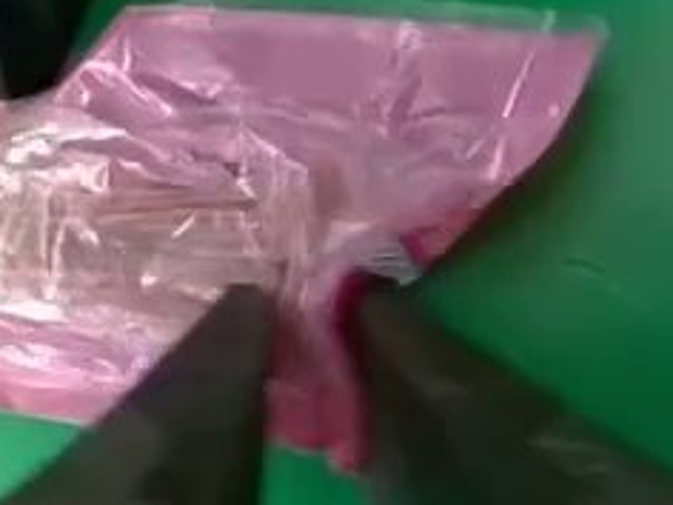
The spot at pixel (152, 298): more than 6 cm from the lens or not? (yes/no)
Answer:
Yes
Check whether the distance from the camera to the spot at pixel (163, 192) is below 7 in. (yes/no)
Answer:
Yes
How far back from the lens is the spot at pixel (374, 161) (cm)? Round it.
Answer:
The spot at pixel (374, 161) sits about 11 cm away.
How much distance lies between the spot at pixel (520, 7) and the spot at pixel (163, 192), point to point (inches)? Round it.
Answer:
roughly 2 in
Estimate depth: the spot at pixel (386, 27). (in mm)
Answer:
I'd estimate 114 mm.
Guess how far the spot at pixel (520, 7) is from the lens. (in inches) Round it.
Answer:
It's roughly 4 in from the lens.
